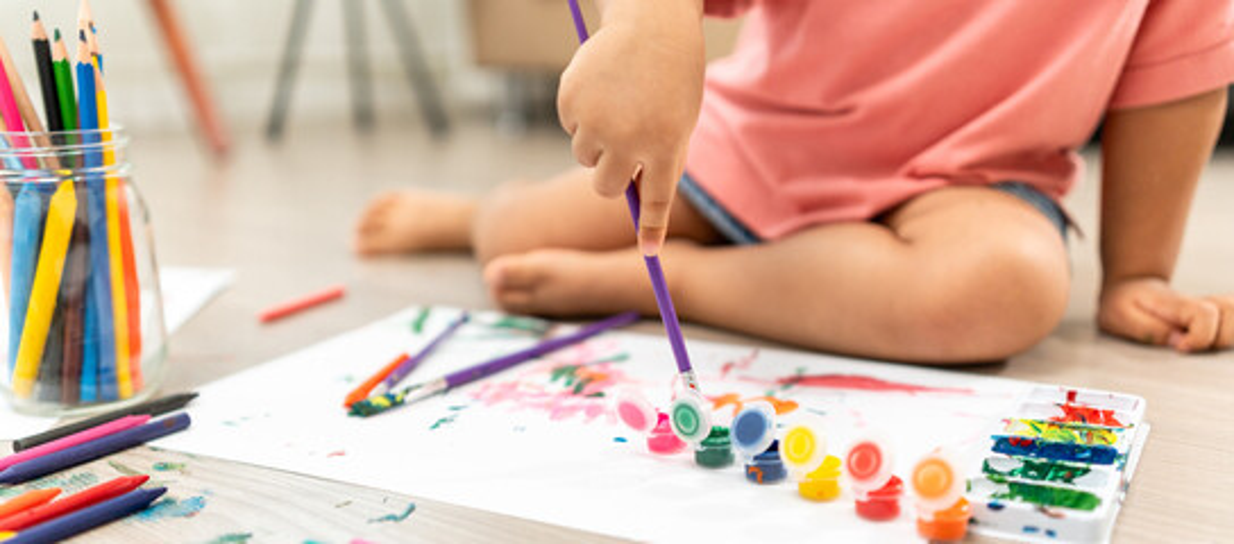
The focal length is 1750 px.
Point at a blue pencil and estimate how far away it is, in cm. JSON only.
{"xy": [100, 248], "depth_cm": 86.6}
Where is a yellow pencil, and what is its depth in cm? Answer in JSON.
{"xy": [114, 243], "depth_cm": 87.4}
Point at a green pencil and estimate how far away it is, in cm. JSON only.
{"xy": [64, 91], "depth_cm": 84.8}
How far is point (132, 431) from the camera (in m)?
0.831
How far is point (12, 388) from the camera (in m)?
0.872
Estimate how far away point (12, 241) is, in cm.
85.2
